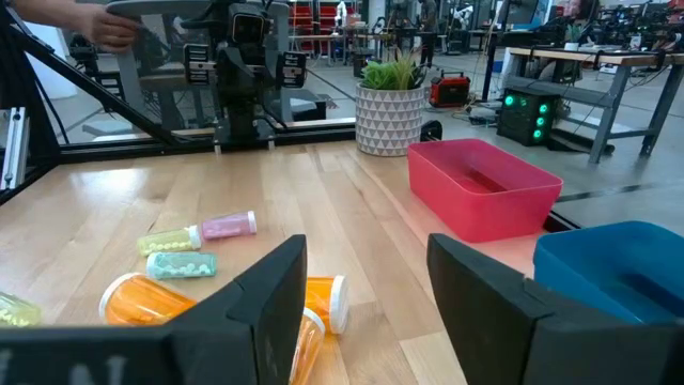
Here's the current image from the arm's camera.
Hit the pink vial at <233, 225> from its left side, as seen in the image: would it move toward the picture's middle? yes
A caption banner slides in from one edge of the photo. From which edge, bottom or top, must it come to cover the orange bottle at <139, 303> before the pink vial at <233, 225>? bottom
